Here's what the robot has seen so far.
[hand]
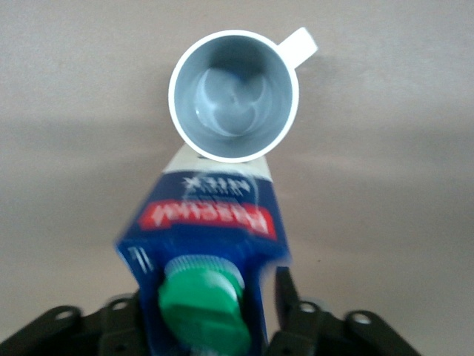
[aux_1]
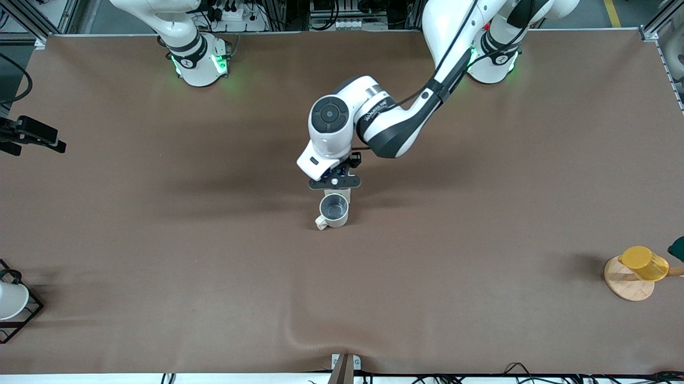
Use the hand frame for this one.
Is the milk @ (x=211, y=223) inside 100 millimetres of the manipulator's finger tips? yes
